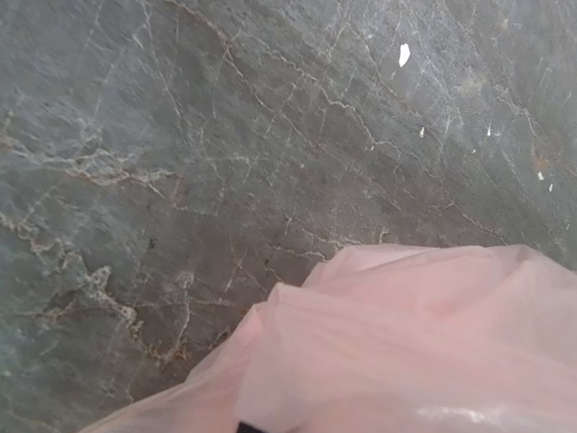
camera range gap point (533, 51) over point (34, 352) ... 12.2 centimeters
depth separation point (65, 338) to point (243, 303) ... 2.8 centimeters
farther from camera (point (544, 56) vs point (6, 171)) ... Point (544, 56)
point (65, 338) → point (4, 76) length ... 6.7 centimeters
point (243, 303) to point (533, 51) dist ... 22.2 centimeters
range point (6, 171) to point (34, 352) ... 4.6 centimeters
point (4, 76) distance to camera ... 9.0 centimeters
